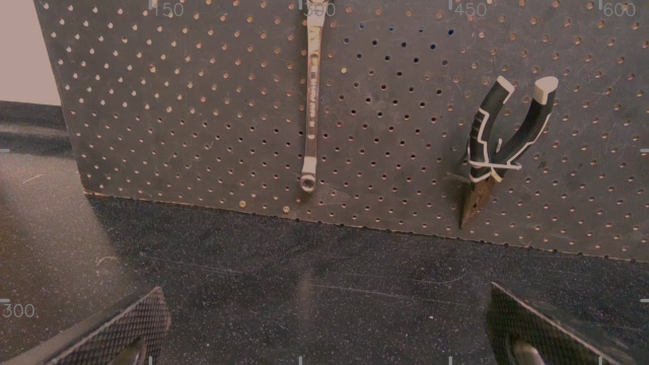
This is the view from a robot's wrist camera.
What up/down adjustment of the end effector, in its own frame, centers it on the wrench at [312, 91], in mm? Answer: up 12
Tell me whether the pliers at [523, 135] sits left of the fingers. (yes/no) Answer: no
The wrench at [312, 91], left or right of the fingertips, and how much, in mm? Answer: left 21
